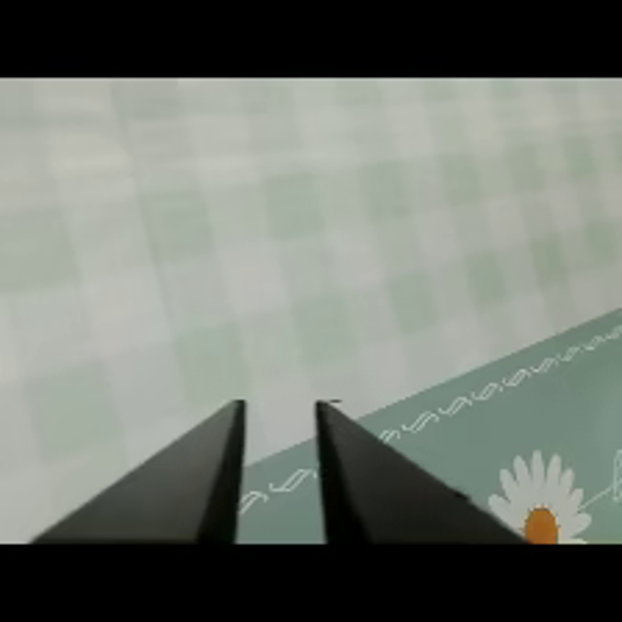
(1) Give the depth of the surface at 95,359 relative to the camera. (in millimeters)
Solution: Its depth is about 335 millimeters.
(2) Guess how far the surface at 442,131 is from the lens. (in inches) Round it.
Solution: Around 19 inches.
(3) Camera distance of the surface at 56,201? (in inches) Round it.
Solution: 13 inches or so.
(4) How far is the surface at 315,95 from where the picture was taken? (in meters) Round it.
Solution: Roughly 0.43 meters.
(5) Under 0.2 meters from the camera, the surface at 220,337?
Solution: No.
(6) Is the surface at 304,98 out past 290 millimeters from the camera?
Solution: Yes.
